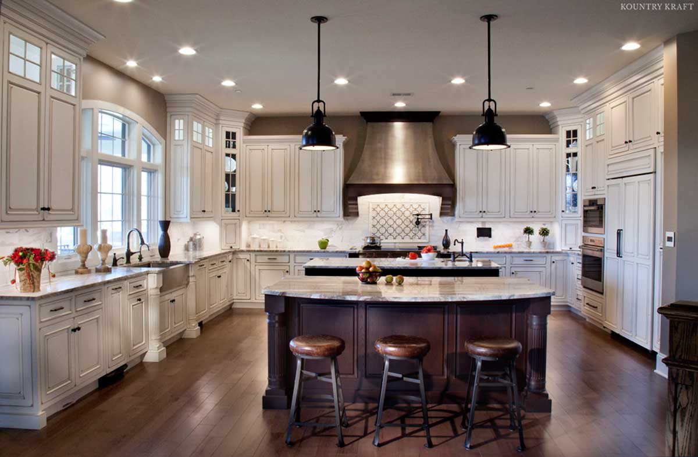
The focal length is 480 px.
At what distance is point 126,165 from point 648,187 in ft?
17.9

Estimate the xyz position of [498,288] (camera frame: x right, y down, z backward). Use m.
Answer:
(1.10, 0.44, -3.55)

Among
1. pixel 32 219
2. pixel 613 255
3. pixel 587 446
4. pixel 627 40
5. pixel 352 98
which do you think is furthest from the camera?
pixel 352 98

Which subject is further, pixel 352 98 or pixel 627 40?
pixel 352 98

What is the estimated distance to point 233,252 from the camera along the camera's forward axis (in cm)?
729

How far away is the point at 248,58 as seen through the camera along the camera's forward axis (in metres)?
4.89

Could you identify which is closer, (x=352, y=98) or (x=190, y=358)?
(x=190, y=358)

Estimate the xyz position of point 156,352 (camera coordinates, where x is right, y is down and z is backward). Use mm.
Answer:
(-1897, 1223, -4766)

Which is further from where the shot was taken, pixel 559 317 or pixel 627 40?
pixel 559 317

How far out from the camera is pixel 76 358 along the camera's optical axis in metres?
3.62

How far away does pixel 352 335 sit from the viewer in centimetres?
366

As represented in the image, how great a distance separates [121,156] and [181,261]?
52.8 inches

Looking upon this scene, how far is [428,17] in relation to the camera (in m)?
3.85

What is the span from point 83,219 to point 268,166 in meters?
3.25

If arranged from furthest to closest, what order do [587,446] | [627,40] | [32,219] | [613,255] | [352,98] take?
1. [352,98]
2. [613,255]
3. [627,40]
4. [32,219]
5. [587,446]

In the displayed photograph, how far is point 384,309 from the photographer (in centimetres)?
364

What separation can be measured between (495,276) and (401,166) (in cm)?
279

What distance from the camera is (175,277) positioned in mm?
5262

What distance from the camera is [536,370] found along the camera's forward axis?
139 inches

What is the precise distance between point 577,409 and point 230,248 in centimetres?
528

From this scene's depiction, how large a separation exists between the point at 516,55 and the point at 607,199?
217 cm

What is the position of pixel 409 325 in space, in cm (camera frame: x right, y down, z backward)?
(46, 73, -366)

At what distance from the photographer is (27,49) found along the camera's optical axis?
3.55 m
